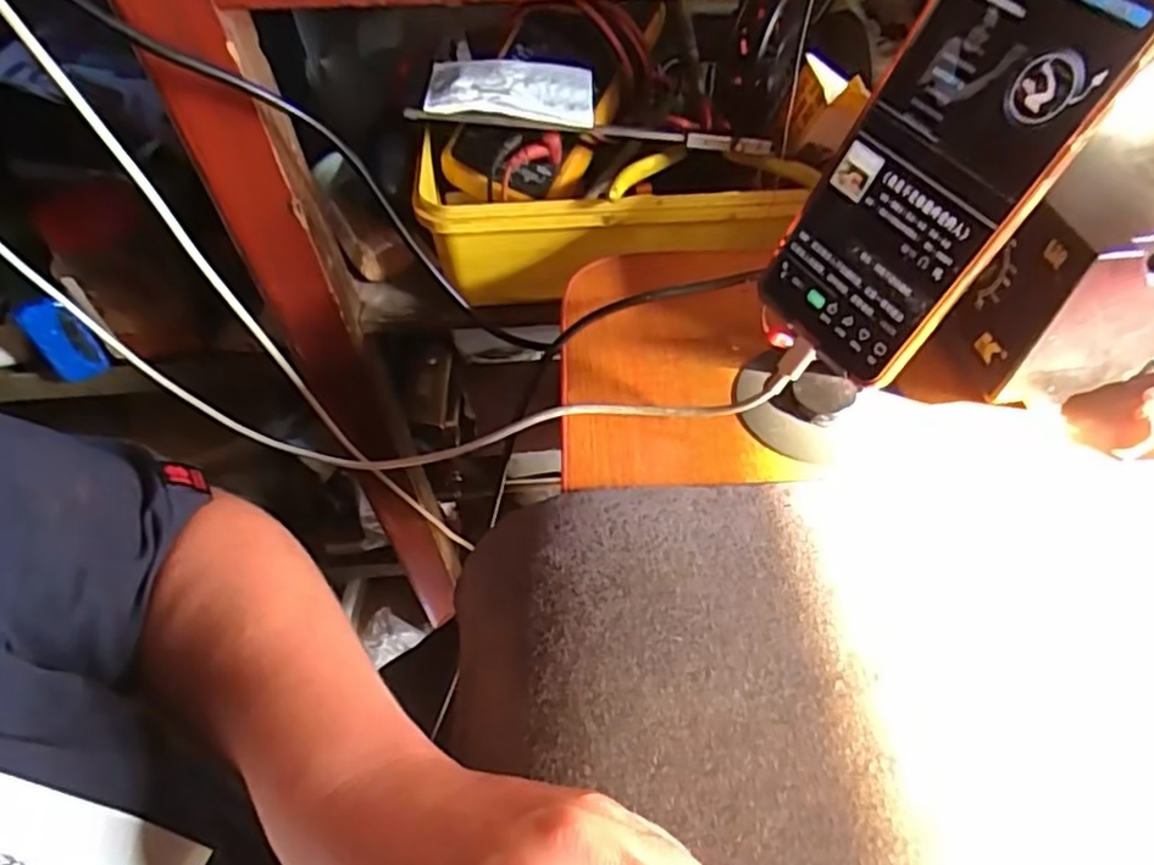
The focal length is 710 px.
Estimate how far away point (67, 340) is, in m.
0.56
